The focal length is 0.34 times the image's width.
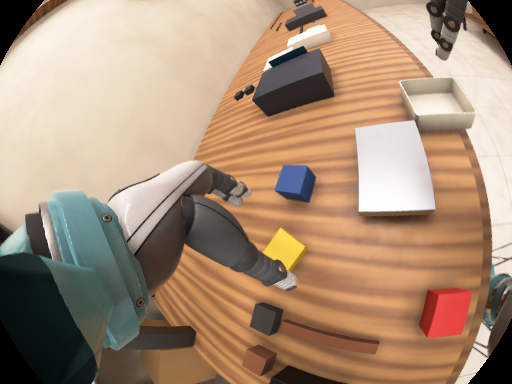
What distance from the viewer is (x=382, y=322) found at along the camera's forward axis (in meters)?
0.16

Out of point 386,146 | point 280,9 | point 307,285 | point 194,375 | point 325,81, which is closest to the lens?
point 386,146

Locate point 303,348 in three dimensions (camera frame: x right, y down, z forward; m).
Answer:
(0.087, 0.286, 0.213)

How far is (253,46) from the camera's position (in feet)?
4.38

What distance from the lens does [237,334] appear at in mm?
303

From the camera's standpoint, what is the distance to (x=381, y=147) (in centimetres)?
23.5

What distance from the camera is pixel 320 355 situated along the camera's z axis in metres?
0.19

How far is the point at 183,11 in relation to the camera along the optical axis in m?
0.71

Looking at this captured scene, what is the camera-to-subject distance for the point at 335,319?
0.21 metres

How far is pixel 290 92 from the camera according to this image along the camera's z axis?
17.00 inches

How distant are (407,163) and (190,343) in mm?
684

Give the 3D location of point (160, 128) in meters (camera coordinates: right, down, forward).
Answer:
(-0.475, -0.316, 0.727)

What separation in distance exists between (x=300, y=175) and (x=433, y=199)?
24.2 centimetres

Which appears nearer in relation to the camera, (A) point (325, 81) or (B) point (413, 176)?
(B) point (413, 176)

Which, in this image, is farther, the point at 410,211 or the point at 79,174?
the point at 79,174

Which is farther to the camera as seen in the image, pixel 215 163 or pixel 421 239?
pixel 215 163

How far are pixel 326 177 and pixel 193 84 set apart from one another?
3.189 ft

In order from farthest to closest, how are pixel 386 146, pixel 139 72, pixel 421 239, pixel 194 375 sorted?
pixel 139 72 → pixel 194 375 → pixel 386 146 → pixel 421 239

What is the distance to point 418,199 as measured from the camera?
0.556 feet

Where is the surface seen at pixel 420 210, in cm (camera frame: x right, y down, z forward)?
(23.3, 2.6, 16.4)

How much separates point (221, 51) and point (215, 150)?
990mm

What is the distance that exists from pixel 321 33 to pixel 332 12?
0.71 metres

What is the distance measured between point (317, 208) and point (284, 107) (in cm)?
34.6
